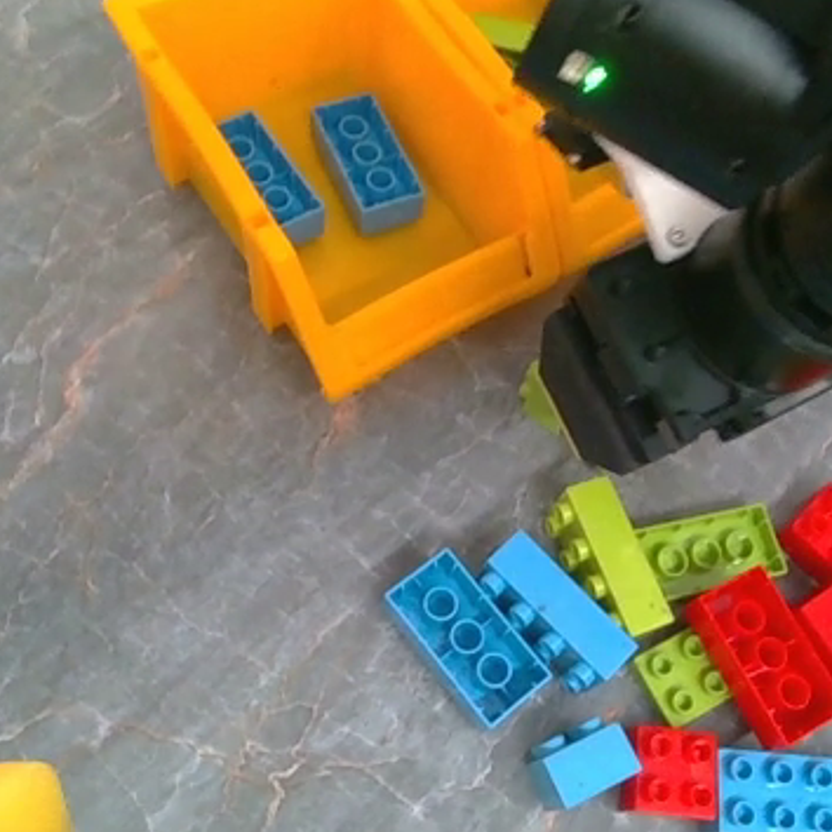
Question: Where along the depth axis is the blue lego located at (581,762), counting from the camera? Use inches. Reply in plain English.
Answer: The range from the camera to the blue lego located at (581,762) is 13.0 in.

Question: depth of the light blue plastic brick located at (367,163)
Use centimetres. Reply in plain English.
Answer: In this image, the depth of the light blue plastic brick located at (367,163) is roughly 42.3 cm.

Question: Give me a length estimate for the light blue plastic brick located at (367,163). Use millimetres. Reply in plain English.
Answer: Based on the photo, the length of the light blue plastic brick located at (367,163) is estimated at 68 mm.

